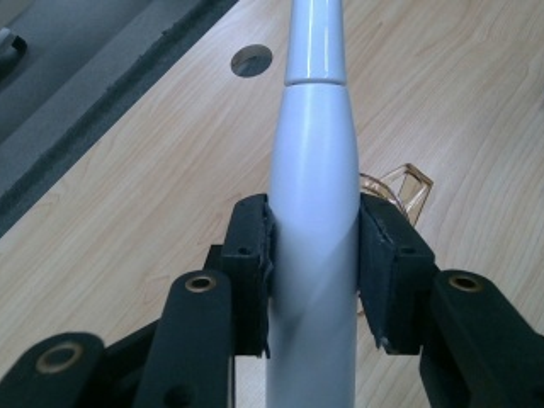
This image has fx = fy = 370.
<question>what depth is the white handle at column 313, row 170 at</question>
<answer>93 millimeters</answer>
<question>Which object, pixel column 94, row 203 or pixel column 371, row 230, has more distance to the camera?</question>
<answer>pixel column 94, row 203</answer>
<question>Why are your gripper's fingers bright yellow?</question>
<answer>They aren't yellow; my gripper's fingers are black.</answer>
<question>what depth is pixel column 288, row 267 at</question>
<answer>94 millimeters</answer>
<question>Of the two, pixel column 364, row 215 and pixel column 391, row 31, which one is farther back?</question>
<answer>pixel column 391, row 31</answer>
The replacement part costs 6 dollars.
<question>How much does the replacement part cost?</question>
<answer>6 dollars</answer>
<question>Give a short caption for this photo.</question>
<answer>Gripper holding a smooth white object</answer>
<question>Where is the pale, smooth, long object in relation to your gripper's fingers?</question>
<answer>It is between the two fingers of my gripper.</answer>
